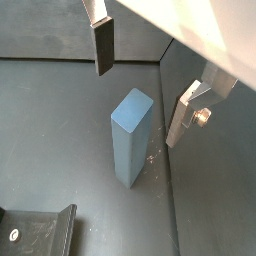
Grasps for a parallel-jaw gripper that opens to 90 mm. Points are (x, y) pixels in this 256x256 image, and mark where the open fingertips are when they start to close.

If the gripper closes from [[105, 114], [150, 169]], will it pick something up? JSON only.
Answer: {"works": true}

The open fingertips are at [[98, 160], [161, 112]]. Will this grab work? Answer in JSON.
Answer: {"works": true}

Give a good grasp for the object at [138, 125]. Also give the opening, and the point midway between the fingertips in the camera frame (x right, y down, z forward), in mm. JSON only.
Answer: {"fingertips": [[99, 146], [160, 118]], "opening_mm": 77, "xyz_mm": [7, 3, 180]}

